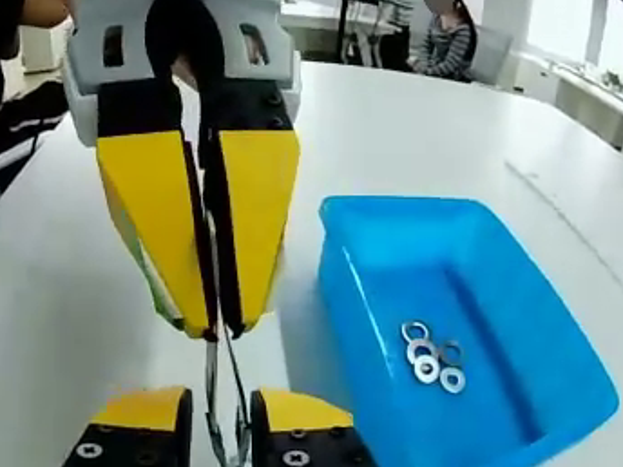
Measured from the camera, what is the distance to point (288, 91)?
110mm

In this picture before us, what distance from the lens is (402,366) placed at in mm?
191

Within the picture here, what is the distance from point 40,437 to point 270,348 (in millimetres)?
121

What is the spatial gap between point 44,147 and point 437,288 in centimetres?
39.0

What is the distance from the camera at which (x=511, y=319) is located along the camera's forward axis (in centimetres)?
20.5

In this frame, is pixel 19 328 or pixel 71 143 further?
pixel 71 143

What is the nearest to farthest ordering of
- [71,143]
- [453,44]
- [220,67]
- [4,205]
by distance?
[220,67] < [4,205] < [71,143] < [453,44]

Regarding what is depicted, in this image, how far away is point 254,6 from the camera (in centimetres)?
12.3

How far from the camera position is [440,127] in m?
0.522

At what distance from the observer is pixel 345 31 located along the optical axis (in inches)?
74.75

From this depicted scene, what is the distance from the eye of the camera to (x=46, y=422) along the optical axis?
125mm

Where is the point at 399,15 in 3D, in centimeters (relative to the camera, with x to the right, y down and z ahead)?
(62.9, -135.5, 212.4)

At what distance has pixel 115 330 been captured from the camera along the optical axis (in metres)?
0.176

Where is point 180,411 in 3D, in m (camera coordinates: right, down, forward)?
(-0.032, 0.047, 0.088)

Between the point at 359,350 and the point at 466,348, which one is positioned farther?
the point at 466,348

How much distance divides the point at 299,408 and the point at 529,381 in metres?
0.159

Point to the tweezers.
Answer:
[214,375]

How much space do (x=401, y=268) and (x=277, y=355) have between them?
0.105 meters
